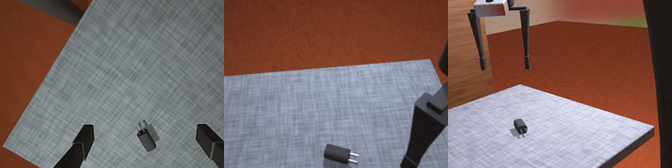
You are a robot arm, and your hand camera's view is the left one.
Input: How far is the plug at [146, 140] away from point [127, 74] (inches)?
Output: about 5.8 inches
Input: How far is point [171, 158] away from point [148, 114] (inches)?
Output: about 5.1 inches
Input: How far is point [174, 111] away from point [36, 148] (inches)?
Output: about 13.3 inches
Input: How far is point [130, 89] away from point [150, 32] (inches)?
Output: about 4.7 inches
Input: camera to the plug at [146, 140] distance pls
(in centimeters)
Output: about 32.1 centimeters
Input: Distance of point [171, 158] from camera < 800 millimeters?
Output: yep
